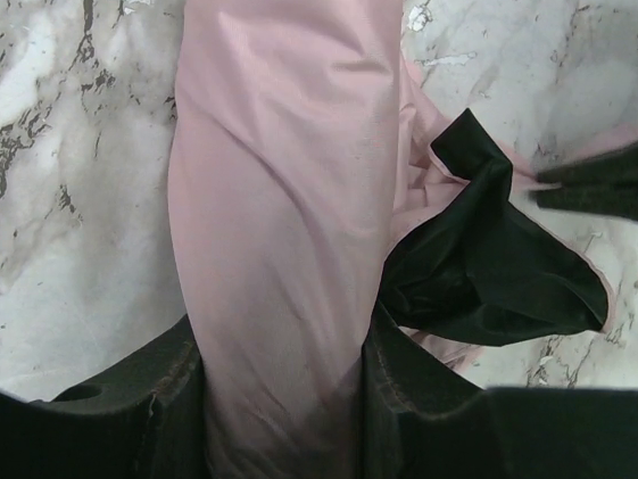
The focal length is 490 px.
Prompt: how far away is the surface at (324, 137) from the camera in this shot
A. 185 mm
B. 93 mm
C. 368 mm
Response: B. 93 mm

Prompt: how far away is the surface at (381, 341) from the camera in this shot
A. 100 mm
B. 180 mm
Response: A. 100 mm

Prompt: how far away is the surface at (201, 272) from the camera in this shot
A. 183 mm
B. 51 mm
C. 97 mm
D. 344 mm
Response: C. 97 mm

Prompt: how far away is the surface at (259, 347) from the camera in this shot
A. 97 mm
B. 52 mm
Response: A. 97 mm

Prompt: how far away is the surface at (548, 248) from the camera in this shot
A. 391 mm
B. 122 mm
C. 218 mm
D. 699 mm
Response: B. 122 mm

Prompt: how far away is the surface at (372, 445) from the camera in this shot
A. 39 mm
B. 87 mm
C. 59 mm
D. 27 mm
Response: B. 87 mm

